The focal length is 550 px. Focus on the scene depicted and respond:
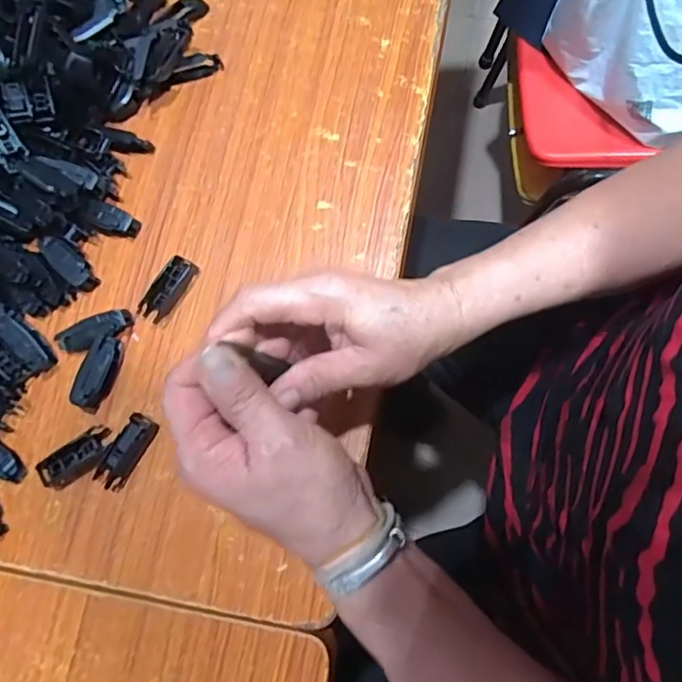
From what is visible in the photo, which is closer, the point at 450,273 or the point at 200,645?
the point at 450,273

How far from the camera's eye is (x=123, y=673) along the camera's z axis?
1.223 feet

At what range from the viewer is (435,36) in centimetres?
41.1

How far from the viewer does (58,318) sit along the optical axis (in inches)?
16.53

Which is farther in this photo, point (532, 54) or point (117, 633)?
point (532, 54)

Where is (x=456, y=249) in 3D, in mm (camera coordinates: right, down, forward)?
(114, -90, 518)

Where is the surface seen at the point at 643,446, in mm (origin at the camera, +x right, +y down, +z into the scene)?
(154, 53, 267)

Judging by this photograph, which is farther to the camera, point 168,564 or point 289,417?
point 168,564

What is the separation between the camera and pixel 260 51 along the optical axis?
43.5 centimetres

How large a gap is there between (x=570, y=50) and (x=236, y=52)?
13.93 inches

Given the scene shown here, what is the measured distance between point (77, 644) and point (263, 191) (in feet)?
1.051

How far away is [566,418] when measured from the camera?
0.397 metres

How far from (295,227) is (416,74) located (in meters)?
0.155

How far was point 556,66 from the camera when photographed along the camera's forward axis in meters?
0.576

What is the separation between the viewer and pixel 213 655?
367mm

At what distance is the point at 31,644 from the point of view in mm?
386

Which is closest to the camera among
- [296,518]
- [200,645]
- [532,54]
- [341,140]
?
[296,518]

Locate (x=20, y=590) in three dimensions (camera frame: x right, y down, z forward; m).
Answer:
(-0.200, 0.156, 0.391)

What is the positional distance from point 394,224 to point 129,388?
21.8 cm

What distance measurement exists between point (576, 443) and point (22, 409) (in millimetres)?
384

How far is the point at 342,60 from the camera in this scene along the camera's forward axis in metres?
0.421

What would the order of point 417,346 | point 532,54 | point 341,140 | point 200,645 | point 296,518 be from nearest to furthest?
1. point 296,518
2. point 417,346
3. point 200,645
4. point 341,140
5. point 532,54

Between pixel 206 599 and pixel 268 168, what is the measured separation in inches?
11.71
